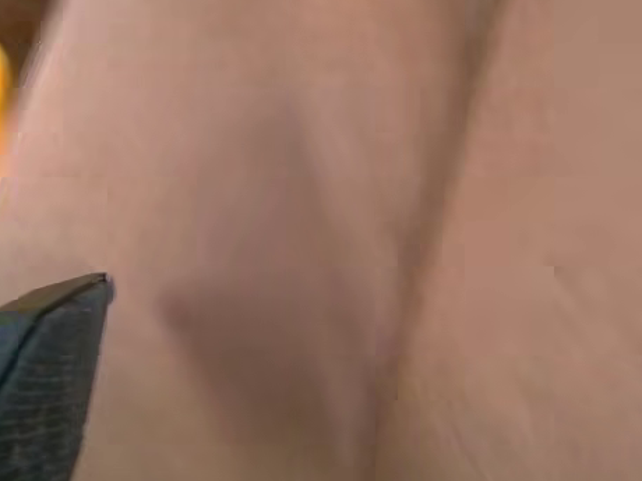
### Distance from the surface at (413, 385) to the surface at (349, 476) in millimetres? Use a full sentence.
The actual distance between the surface at (349, 476) and the surface at (413, 385) is close to 26 millimeters.

### What's the depth to the surface at (210, 243) in millimetres? Use a full sentence.
In this image, the depth of the surface at (210, 243) is roughly 129 millimeters.

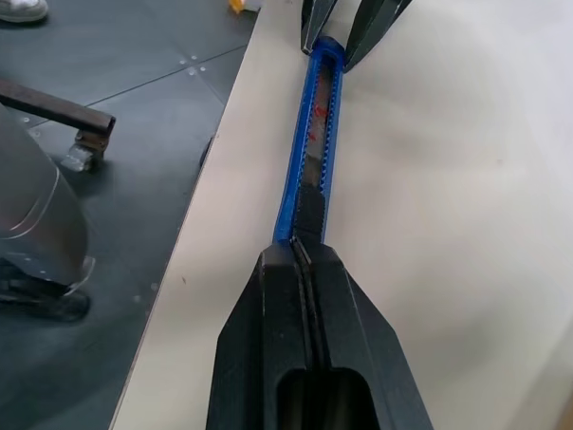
### Distance from the surface at (304, 254) to the surface at (321, 344) in millimetres? Use a full sentence.
The actual distance between the surface at (321, 344) and the surface at (304, 254) is close to 24 millimeters.

### What's the depth to the surface at (237, 217) in millimetres? Use a full sentence.
In this image, the depth of the surface at (237, 217) is roughly 115 millimeters.

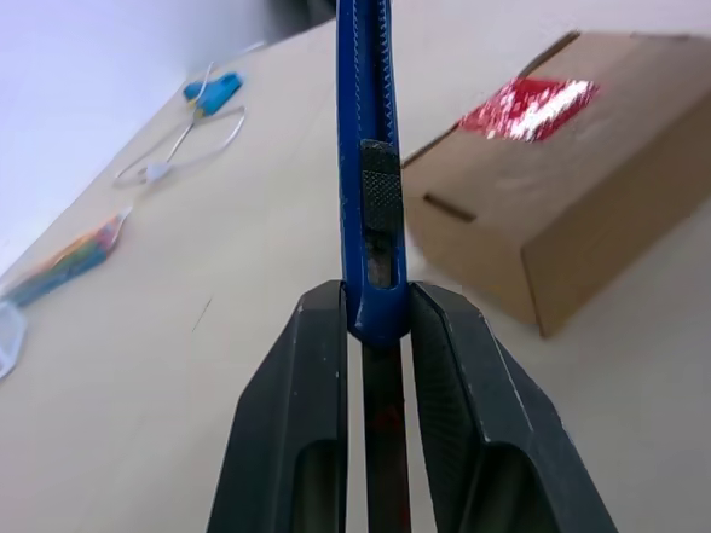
### Distance from the surface at (198, 96) to the surface at (589, 59) in millimetres? Use a full sentence.
The actual distance between the surface at (589, 59) and the surface at (198, 96) is close to 600 millimeters.

### What's the depth to the surface at (198, 96) in millimetres? Use a full sentence.
In this image, the depth of the surface at (198, 96) is roughly 701 millimeters.

